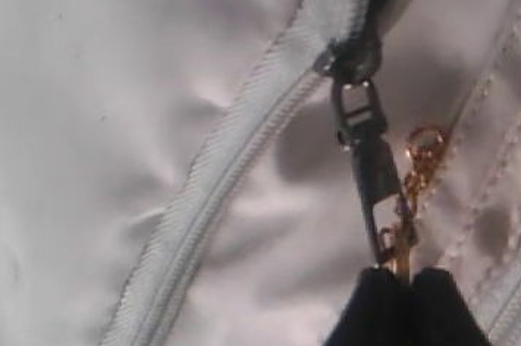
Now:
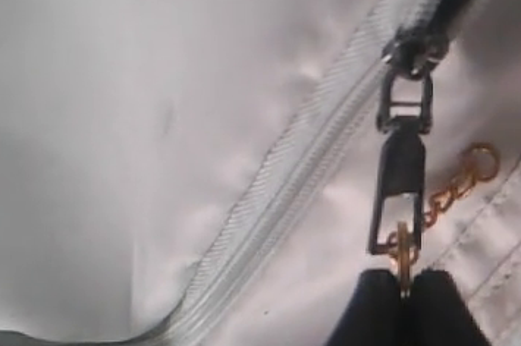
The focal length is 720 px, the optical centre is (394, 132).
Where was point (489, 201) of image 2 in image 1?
hidden
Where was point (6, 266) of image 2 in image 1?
out of view
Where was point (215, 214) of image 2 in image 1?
[89, 341]
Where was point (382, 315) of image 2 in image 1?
on the gripper
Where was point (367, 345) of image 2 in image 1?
on the gripper
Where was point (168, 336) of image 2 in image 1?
out of view
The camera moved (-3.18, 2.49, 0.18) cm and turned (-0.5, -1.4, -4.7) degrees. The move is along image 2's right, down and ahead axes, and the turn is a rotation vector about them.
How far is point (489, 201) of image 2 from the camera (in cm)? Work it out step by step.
Match in image 1: hidden, so can't triangulate
Estimated depth: about 16.0 cm
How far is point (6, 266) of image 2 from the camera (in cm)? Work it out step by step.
Match in image 1: out of view, so can't triangulate
Estimated depth: about 20.7 cm
